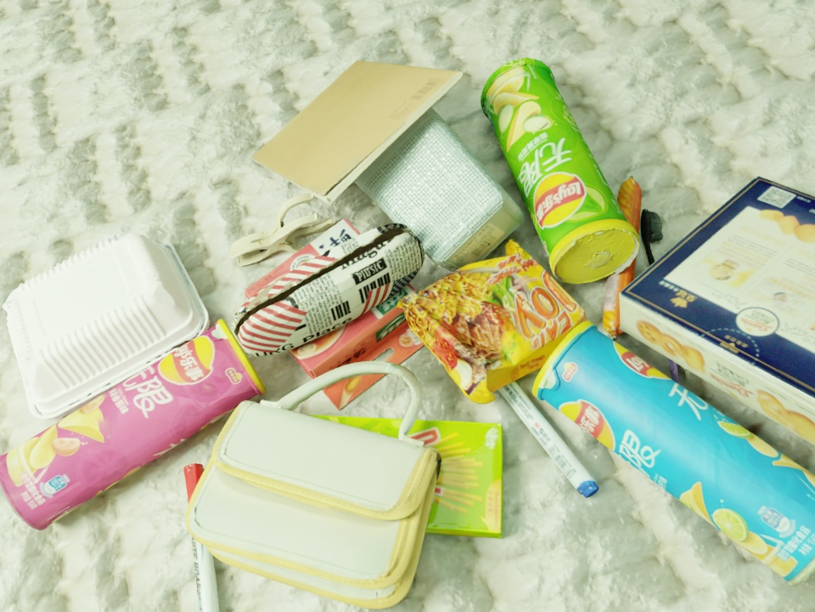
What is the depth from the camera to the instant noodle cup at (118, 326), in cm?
69.1
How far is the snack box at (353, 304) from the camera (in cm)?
66.6
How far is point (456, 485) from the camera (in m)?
0.59
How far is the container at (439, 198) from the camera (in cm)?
66.5
